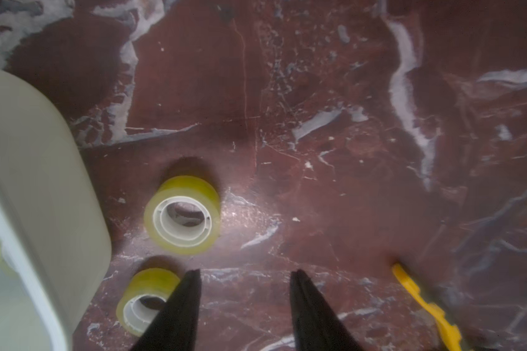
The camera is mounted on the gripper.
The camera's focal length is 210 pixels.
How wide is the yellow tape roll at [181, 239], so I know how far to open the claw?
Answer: 4.6 cm
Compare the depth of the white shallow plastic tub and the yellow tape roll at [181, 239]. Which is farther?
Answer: the yellow tape roll
